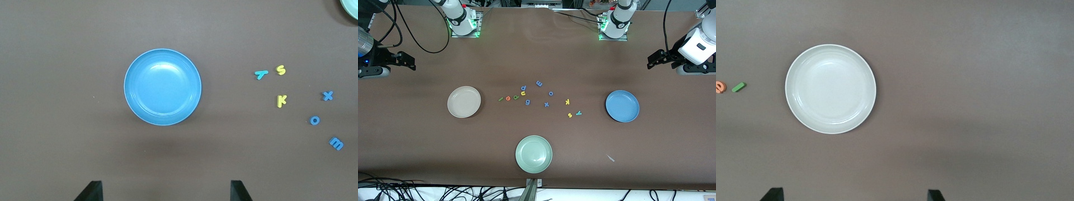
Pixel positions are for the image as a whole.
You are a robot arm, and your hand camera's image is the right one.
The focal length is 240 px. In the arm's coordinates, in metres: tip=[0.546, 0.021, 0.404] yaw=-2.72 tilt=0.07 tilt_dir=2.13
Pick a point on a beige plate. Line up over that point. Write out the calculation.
Beige plate: at (831, 88)
Spot straight below the gripper: (865, 100)
Gap right in the image ≈ -0.077 m
Gap up in the image ≈ 0.027 m
Image right, in the arm's axes = (cos(yaw), sin(yaw)) = (cos(-2.72), sin(-2.72)) = (-0.912, -0.409)
Image up, in the arm's axes = (-sin(yaw), cos(yaw)) = (0.409, -0.912)
Move = gap right × image right + gap up × image up = -0.077 × (-0.912, -0.409) + 0.027 × (0.409, -0.912) = (0.081, 0.007) m
Target = tip + move = (0.546, 0.021) + (0.081, 0.007) = (0.627, 0.028) m
Distance to move = √(0.081² + 0.007²) = 0.081 m
Already lined up (within 0.02 m)? 0.081 ≥ 0.02, so no
